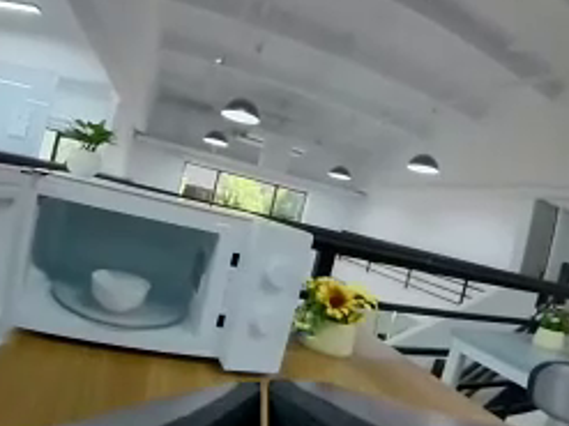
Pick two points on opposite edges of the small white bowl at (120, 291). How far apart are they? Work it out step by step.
Physical span: about 9.5 cm
Opposite edges: (89, 280), (143, 301)
Apparent span = sqrt((143 - 89)^2 + (301 - 280)^2) = 58 px
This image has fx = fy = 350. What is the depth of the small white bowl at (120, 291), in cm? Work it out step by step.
Depth = focal length * physical span / apparent span = 350 * 9.5 / 58 = 57.3 cm
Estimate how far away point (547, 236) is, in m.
5.169
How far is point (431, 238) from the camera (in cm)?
579.2
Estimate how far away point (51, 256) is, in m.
0.653
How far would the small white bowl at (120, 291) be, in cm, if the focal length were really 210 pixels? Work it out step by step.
Depth = focal length * physical span / apparent span = 210 * 9.5 / 58 = 34.4 cm
